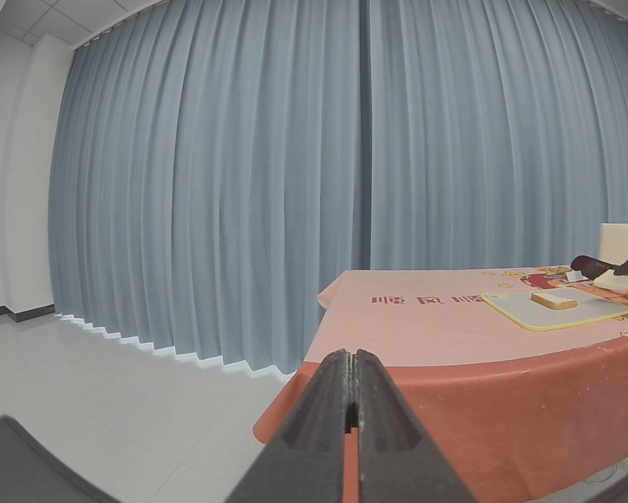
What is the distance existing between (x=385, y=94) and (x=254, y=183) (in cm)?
87.0

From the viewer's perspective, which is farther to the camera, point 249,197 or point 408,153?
point 249,197

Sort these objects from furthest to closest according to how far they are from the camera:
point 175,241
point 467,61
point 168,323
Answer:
point 168,323 > point 175,241 > point 467,61

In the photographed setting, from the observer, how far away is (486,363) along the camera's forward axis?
22.7 cm

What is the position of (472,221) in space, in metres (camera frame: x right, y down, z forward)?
(0.836, -0.145, 1.158)

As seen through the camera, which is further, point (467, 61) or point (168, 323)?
point (168, 323)

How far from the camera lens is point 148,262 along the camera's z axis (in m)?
1.58

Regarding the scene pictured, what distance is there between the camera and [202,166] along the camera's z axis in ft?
4.72

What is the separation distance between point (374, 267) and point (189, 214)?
114.2 centimetres

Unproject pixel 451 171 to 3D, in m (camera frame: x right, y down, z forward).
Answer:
(0.706, -0.406, 1.129)

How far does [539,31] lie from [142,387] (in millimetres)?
3353

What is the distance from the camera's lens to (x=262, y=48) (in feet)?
4.07

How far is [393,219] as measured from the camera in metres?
1.24

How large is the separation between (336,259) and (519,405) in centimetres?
112.9

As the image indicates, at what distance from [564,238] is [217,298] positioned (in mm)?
2117

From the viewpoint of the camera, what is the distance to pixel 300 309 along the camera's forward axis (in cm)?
143.4

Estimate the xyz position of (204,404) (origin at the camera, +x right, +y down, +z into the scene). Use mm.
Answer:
(-586, 810, 1184)

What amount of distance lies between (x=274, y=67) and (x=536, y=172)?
166.6 cm

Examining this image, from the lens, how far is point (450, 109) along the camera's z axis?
3.596ft

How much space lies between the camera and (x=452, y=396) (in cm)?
21.1

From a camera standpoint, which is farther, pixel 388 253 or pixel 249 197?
pixel 249 197

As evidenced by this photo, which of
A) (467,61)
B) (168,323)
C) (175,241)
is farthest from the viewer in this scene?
(168,323)

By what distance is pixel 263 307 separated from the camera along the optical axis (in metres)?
1.48
